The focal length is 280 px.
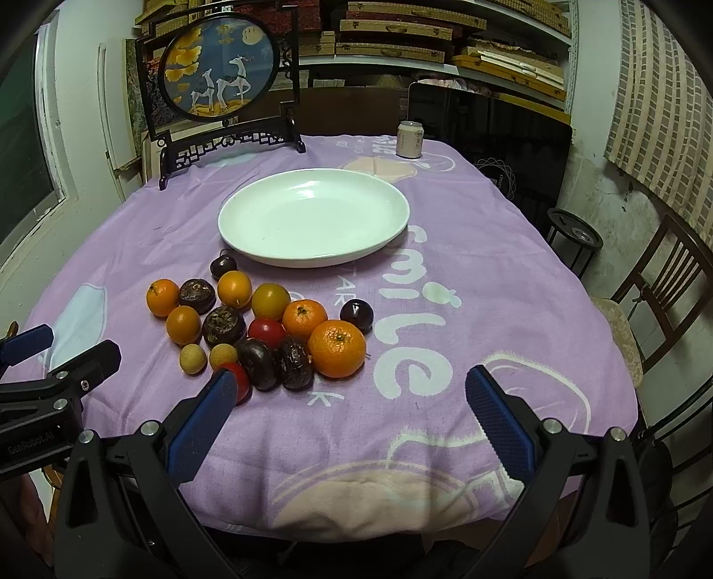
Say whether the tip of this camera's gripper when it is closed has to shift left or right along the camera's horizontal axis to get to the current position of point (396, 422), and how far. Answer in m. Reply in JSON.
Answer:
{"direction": "right", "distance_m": 0.030}

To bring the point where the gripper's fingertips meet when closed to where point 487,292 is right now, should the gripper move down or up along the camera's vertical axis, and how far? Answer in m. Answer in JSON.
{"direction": "up", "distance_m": 0.035}

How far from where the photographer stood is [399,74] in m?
1.082

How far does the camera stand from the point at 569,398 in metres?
0.179

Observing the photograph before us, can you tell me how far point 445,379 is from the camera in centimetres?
21.0

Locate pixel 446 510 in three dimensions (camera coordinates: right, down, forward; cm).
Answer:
(6.2, 14.6, 13.1)

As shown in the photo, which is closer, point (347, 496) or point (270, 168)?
point (347, 496)

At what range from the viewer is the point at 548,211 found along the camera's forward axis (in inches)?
45.21

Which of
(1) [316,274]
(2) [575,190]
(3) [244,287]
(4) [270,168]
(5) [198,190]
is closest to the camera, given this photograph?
(3) [244,287]

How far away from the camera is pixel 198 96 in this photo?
469 millimetres

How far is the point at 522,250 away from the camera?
0.340 meters

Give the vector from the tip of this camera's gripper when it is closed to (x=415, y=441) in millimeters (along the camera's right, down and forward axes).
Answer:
(42, 69, 39)

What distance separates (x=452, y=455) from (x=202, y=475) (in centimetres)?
17.8

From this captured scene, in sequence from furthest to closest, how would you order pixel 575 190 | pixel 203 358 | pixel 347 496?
1. pixel 575 190
2. pixel 203 358
3. pixel 347 496

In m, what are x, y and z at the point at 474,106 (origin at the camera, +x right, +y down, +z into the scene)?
(0.589, -0.894, 1.013)

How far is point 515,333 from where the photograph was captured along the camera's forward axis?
239mm

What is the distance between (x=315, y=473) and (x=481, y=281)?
261 millimetres

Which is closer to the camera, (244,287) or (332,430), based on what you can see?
(332,430)

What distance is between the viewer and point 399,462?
0.157m

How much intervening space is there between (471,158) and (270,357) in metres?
1.402

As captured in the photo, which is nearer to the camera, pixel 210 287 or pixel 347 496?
pixel 347 496

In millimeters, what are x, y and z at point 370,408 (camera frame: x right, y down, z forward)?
(13, 88, 192)

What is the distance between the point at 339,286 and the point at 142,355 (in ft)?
0.730

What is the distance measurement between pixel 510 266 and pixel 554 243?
1431 mm

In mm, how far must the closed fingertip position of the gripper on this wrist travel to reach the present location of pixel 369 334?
118

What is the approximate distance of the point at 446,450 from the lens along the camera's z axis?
0.529 ft

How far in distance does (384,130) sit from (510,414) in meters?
1.416
